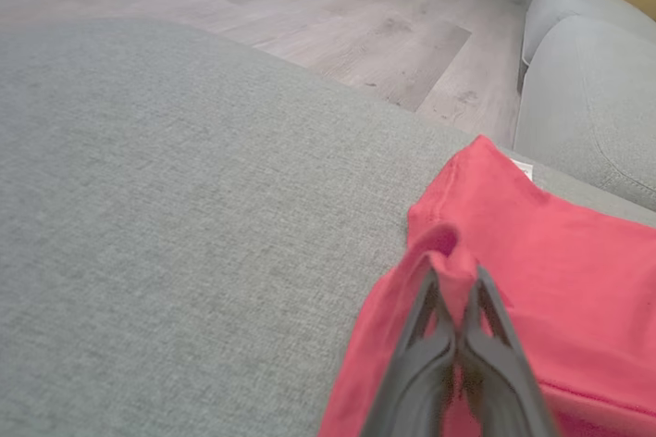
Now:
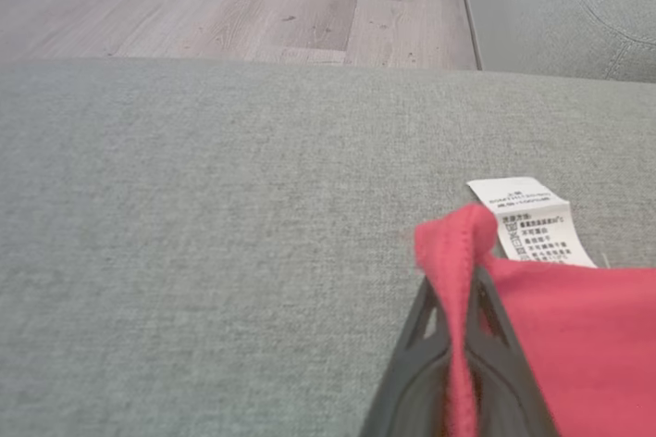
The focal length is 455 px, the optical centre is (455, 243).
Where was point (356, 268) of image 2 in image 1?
[369, 190]
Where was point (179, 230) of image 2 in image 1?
[275, 137]
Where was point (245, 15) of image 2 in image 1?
[337, 69]
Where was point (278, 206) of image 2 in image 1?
[336, 148]
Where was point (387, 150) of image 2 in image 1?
[411, 150]
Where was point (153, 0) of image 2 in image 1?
[269, 32]
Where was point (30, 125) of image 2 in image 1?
[200, 59]
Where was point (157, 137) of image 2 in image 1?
[276, 93]
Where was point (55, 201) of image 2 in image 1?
[207, 98]
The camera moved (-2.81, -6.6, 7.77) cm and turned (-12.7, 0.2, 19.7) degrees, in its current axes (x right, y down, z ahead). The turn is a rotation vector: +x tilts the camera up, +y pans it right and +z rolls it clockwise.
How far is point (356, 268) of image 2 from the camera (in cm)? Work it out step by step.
Same point in image 1: (369, 190)
Lens distortion: small
Without the rotation = (369, 190) rotated by (12.7, -0.2, -19.7) degrees = (332, 120)
Shift in y = 120 − 268 = -148 px
Pixels from centre = 120 − 243 = -123 px
Depth = (focal length × move down − pixels from centre × move ahead) ÷ shift = (455 × (-6.6) − (-123) × 7.77) ÷ (-148) = (-3003 − (-955.71)) ÷ (-148) = -2047.29 ÷ (-148) = 13.8 cm
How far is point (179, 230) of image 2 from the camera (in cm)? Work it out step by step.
Same point in image 1: (275, 137)
Lens distortion: small
Without the rotation = (275, 137) rotated by (12.7, -0.2, -19.7) degrees = (217, 99)
Shift in y = 99 − 230 = -131 px
Pixels from centre = 99 − 243 = -144 px
Depth = (focal length × move down − pixels from centre × move ahead) ÷ shift = (455 × (-6.6) − (-144) × 7.77) ÷ (-131) = (-3003 − (-1118.88)) ÷ (-131) = -1884.12 ÷ (-131) = 14.4 cm
